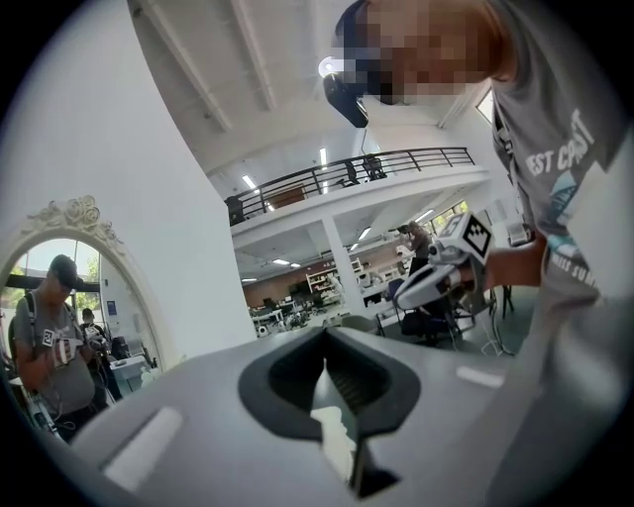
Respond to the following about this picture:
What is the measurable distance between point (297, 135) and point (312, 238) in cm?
305.6

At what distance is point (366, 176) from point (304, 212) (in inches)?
67.68

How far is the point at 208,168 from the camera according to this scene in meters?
3.514

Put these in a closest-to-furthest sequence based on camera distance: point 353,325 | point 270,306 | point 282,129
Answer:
point 353,325, point 282,129, point 270,306

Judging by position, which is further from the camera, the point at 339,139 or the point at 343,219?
the point at 339,139

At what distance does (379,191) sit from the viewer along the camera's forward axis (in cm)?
301.2

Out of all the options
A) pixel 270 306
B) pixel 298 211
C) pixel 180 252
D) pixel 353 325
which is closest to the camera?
pixel 180 252

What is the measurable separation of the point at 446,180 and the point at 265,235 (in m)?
4.631

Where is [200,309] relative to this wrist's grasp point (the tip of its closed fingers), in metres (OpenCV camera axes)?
(-0.523, 0.186, 0.416)

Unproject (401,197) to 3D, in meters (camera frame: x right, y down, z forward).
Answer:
(1.824, -1.268, 3.003)

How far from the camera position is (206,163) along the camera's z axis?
3445 millimetres

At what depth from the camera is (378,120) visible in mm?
3471

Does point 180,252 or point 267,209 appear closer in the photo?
point 180,252

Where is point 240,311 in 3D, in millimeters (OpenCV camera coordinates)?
(-504, 364, 851)

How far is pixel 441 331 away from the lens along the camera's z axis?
128.5 cm

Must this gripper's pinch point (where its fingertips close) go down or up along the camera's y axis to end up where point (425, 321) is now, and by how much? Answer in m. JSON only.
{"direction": "down", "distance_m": 0.712}

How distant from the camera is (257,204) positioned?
10.735 ft

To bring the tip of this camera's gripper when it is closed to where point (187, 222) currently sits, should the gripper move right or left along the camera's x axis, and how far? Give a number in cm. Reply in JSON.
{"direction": "left", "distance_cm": 65.7}

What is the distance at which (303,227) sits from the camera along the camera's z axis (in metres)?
3.057

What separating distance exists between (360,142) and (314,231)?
3620 millimetres

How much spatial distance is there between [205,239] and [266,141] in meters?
4.286

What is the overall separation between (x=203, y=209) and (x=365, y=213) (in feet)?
10.837

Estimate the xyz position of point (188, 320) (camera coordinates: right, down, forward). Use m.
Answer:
(-0.500, 0.253, 0.436)

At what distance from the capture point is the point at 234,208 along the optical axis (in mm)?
3272

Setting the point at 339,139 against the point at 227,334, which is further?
the point at 339,139

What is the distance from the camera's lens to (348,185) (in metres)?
3.306

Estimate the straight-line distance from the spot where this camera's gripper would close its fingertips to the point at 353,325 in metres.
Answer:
1.787
